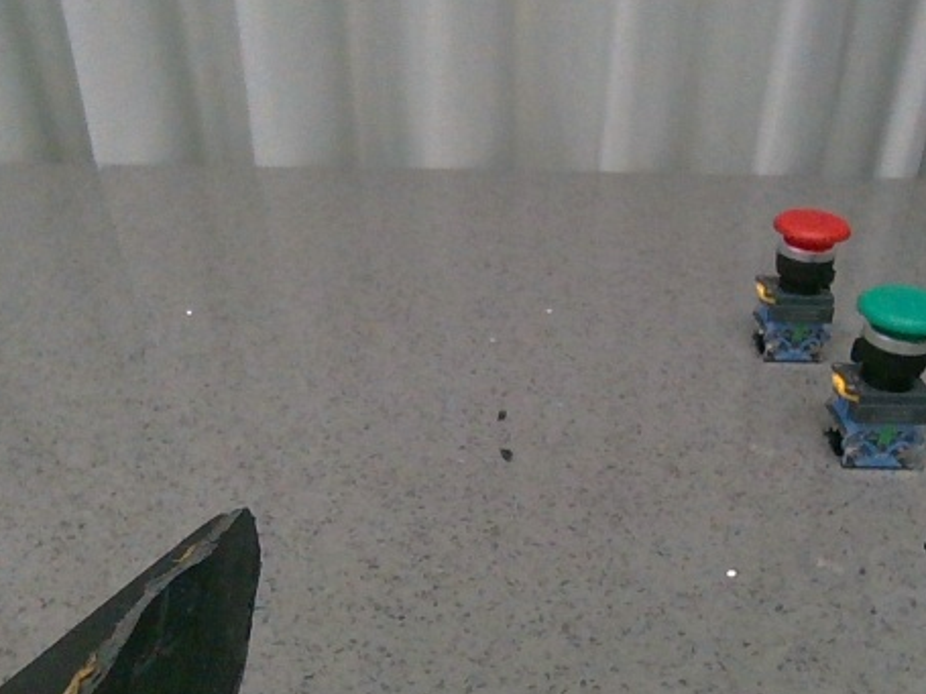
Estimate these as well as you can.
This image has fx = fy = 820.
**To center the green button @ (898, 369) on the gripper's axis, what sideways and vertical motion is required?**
0.152m to the right; 0.100m down

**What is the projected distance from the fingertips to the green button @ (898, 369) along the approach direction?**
0.207m

